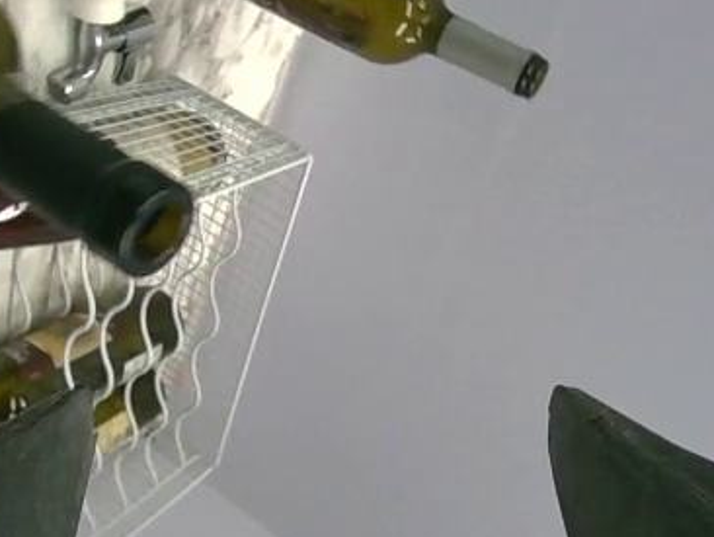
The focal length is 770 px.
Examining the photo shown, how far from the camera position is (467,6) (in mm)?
739

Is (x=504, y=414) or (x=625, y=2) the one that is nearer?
(x=625, y=2)

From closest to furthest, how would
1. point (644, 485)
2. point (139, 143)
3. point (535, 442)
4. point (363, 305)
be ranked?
point (644, 485) < point (139, 143) < point (535, 442) < point (363, 305)

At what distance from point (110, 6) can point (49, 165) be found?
0.33m

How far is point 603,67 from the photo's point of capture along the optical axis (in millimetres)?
693

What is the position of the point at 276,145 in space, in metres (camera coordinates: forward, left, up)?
(0.619, 0.065, 0.098)

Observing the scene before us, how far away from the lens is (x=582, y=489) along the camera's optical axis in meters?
0.12

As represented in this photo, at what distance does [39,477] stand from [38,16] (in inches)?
18.26

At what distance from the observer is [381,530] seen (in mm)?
882

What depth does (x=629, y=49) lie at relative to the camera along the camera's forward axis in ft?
2.23

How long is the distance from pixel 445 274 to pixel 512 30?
245 millimetres

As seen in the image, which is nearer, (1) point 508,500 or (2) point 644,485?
(2) point 644,485

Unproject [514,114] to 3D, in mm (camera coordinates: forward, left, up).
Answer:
(736, -149, 146)

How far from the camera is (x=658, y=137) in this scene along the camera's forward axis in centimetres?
68.2

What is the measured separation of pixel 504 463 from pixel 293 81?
0.47m

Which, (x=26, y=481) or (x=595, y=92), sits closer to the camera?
(x=26, y=481)

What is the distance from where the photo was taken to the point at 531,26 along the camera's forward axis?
715mm

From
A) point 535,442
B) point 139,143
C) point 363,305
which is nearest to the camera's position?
point 139,143

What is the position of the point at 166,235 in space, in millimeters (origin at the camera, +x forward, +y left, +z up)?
(211, 52, 9)

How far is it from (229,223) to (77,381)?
0.999 ft

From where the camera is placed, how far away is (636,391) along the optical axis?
0.73m

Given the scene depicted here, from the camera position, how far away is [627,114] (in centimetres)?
69.1

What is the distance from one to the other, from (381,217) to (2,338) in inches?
15.19
